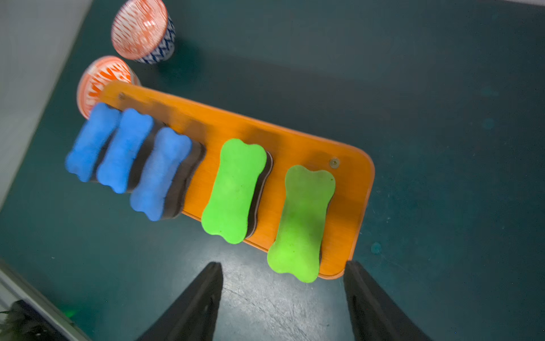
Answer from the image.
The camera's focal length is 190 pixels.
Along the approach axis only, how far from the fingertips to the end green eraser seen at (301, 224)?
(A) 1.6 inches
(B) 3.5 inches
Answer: (A) 1.6 inches
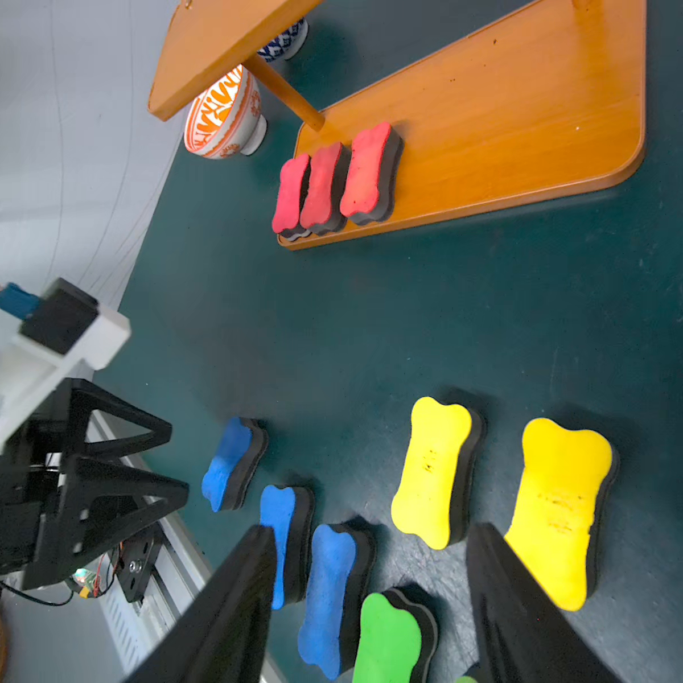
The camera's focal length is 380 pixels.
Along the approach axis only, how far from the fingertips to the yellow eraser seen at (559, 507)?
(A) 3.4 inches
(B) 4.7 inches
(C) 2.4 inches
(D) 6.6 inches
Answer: (C) 2.4 inches
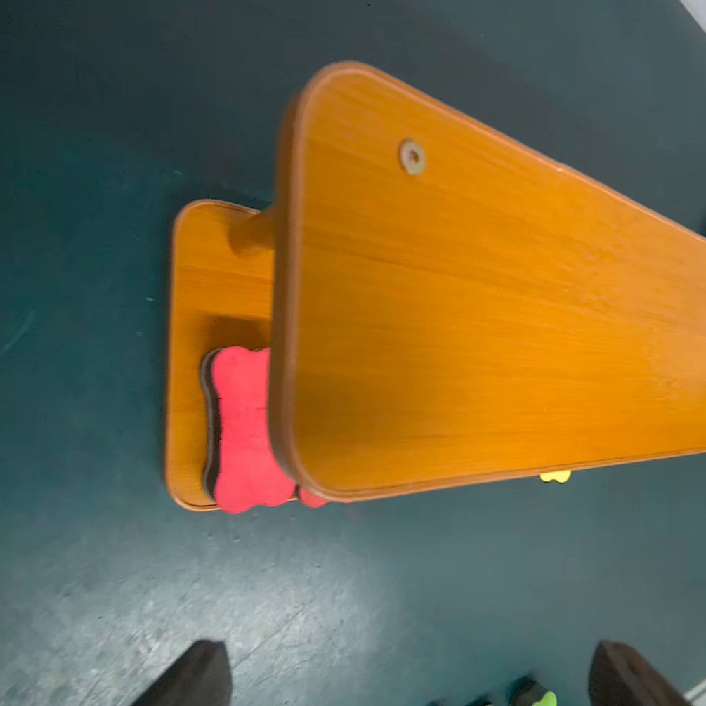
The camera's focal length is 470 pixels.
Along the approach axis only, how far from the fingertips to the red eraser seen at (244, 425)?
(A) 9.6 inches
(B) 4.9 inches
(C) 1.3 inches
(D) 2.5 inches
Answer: (B) 4.9 inches
